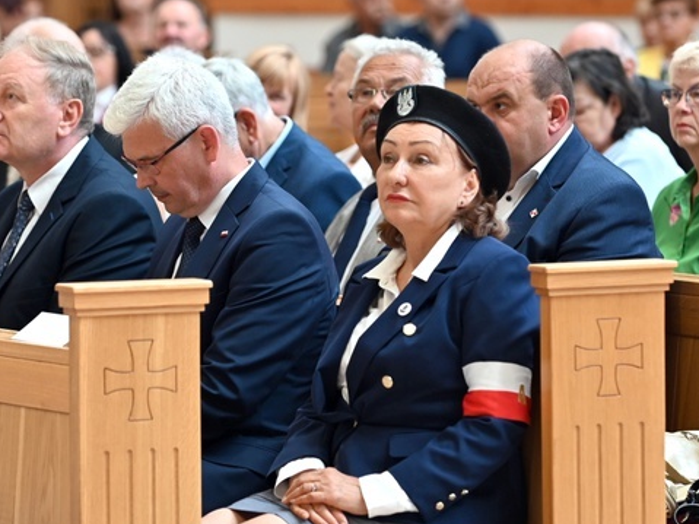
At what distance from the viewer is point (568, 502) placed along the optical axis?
6252mm

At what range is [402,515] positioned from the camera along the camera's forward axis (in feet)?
20.6

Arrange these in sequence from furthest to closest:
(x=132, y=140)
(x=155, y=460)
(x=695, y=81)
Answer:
(x=695, y=81), (x=132, y=140), (x=155, y=460)

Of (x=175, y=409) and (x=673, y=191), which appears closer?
(x=175, y=409)

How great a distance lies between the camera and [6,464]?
625 centimetres

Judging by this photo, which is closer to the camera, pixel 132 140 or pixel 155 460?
pixel 155 460

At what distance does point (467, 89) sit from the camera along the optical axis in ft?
26.4

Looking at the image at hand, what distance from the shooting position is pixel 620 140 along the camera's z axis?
10.2 metres

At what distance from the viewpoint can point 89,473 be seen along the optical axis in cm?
581

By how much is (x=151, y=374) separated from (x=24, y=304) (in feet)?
6.81

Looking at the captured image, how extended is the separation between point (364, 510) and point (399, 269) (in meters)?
0.66

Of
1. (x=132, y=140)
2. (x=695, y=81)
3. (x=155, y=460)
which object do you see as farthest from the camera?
(x=695, y=81)

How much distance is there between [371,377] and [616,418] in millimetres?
475

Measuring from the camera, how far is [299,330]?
7.05 metres

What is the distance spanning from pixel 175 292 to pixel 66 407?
0.99 ft

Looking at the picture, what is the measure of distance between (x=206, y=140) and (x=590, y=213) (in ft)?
2.71

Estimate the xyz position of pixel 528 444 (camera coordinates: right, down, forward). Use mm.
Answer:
(336, 341, 6477)

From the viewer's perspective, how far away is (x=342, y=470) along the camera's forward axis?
21.3ft

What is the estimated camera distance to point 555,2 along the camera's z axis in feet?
75.2

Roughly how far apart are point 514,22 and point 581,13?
2.79 ft

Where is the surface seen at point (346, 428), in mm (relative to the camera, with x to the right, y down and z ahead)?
(-6, 318, 6624)

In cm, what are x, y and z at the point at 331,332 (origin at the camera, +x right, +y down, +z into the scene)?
(-3, 14, 678)
